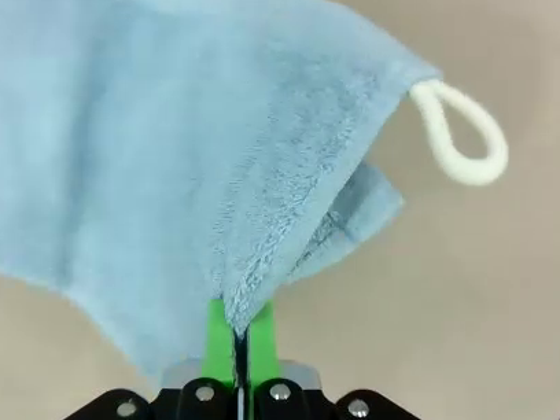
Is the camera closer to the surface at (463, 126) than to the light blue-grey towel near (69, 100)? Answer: No.
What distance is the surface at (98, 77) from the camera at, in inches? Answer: 9.1
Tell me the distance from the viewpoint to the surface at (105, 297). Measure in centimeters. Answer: 26.5
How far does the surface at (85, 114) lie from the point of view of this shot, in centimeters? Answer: 23.7
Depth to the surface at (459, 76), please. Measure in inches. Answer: 10.9
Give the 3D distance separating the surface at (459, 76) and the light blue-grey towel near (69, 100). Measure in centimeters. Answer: 22.0
